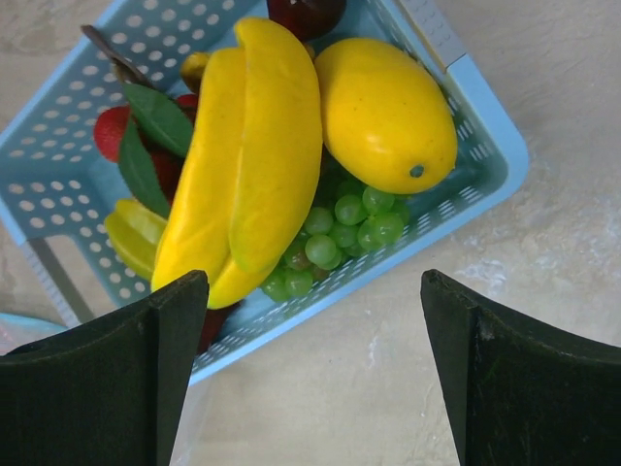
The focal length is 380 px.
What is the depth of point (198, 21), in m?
0.254
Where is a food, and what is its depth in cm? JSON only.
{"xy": [389, 128], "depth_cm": 17.6}
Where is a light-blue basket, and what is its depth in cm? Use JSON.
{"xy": [59, 188], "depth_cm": 30.2}
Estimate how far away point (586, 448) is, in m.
0.063
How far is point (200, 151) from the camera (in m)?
0.178
